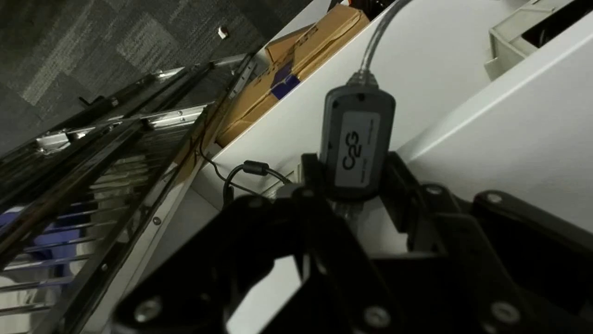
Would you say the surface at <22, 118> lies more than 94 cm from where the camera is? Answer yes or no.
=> yes
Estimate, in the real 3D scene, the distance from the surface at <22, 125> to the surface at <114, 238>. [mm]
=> 1800 mm
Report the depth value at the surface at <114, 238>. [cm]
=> 31.1 cm
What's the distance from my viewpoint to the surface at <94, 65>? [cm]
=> 152.1 cm
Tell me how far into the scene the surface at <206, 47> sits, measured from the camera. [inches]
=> 58.2 in
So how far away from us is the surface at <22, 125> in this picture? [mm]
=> 1649 mm
